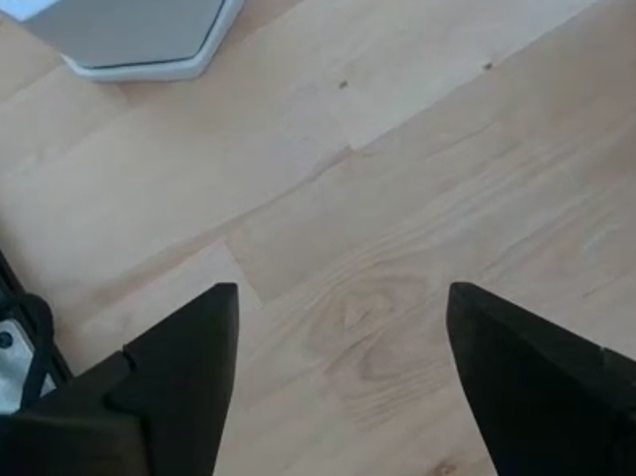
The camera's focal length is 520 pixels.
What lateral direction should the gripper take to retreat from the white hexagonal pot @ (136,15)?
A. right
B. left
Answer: A. right
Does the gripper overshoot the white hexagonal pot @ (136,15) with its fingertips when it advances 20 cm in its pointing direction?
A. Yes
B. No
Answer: A. Yes
